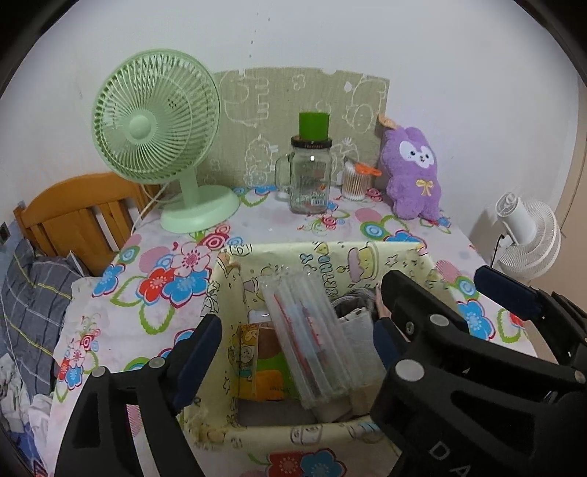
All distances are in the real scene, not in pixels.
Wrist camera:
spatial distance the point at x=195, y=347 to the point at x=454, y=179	724 millimetres.
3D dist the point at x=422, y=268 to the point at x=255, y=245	159 millimetres.
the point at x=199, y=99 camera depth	223 millimetres.
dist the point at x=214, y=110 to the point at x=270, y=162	256 millimetres.
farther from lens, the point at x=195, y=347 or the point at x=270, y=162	The point at x=270, y=162.
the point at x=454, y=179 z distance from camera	519 millimetres.
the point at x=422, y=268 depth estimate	193 millimetres.
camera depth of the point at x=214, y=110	246 millimetres.
